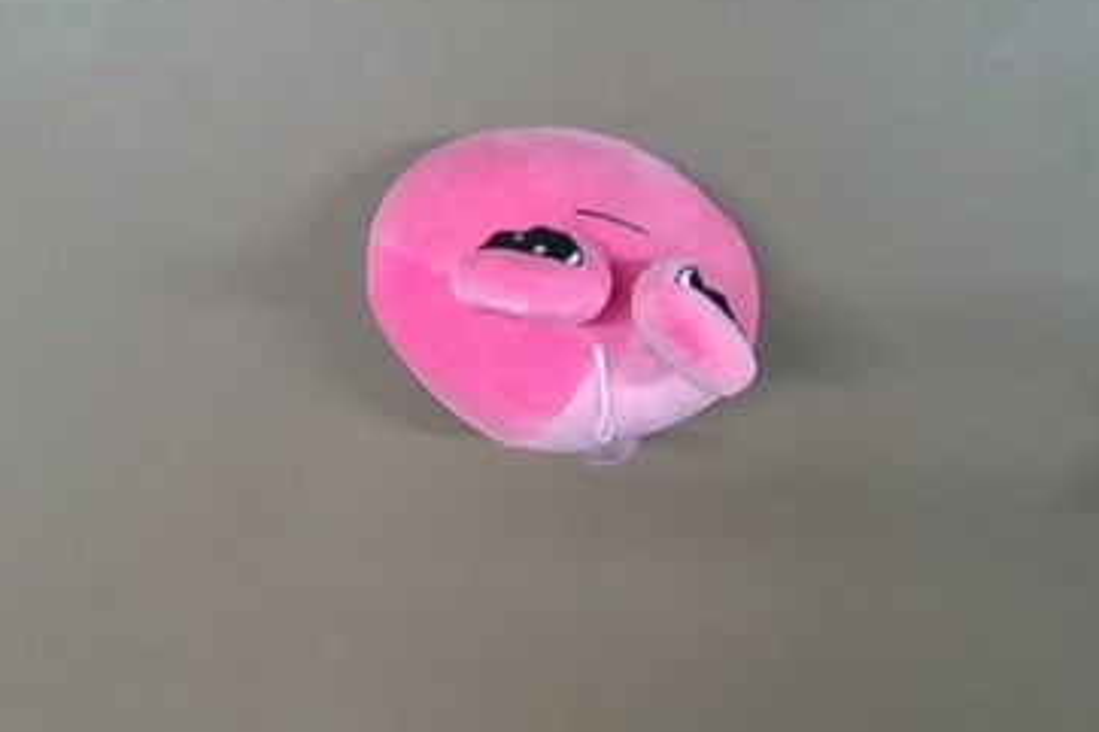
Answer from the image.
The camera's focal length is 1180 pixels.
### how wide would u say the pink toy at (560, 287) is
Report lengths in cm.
Approx. 18.5cm.

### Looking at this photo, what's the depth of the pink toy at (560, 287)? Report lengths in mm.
Approx. 448mm.

